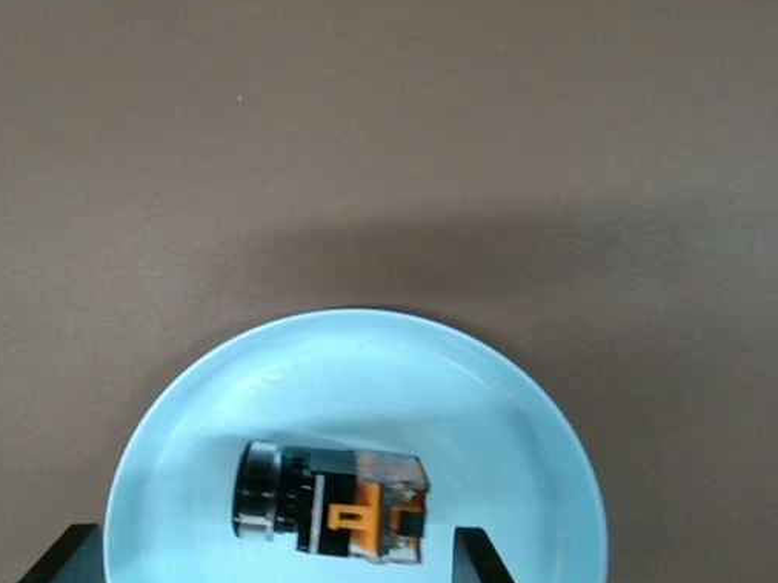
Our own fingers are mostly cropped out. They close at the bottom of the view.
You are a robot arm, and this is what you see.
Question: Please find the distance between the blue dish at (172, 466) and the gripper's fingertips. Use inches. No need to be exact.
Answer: 3

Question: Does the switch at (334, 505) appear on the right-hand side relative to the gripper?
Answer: Yes

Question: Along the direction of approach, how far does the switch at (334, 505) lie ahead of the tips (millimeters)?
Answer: 38

